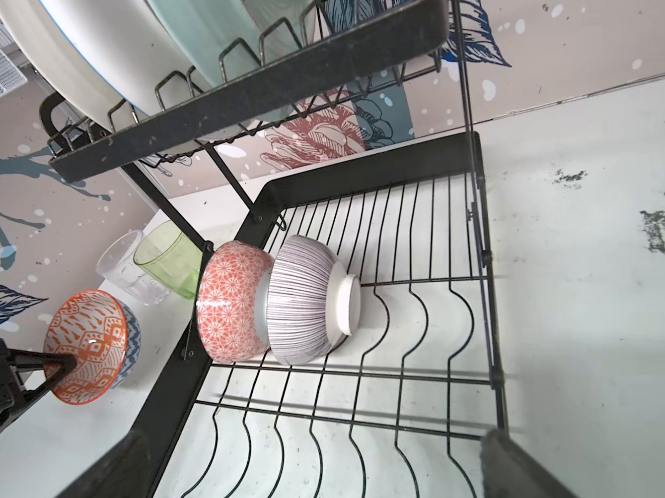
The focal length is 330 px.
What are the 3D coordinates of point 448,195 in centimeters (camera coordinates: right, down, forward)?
(13.0, -5.7, 38.8)

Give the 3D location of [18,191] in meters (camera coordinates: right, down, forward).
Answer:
(-0.587, -0.100, 0.592)

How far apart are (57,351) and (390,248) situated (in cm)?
41.6

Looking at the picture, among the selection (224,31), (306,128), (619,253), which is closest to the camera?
(224,31)

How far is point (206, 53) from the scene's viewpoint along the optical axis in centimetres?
16.2

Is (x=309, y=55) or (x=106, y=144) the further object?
(x=106, y=144)

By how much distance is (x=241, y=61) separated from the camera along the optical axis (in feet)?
0.56

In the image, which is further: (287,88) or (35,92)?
(35,92)

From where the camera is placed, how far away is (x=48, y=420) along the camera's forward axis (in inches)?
17.26

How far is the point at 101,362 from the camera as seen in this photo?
38.7cm

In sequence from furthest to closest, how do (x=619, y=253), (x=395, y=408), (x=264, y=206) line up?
(x=264, y=206) → (x=619, y=253) → (x=395, y=408)

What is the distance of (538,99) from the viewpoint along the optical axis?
1.603 feet

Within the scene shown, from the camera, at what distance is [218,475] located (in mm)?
278

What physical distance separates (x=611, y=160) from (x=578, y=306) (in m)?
0.18

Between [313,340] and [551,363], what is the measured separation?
0.588ft

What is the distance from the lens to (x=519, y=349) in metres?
0.27

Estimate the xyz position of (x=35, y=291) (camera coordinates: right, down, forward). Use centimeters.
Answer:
(-56.5, 7.6, 60.1)

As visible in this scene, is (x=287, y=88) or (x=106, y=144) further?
(x=106, y=144)

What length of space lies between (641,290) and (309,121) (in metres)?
0.50

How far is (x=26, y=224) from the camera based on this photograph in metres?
0.60

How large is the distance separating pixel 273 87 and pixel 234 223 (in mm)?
460

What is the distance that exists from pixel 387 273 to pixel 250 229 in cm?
19.3

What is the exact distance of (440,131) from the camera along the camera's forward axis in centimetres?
55.3
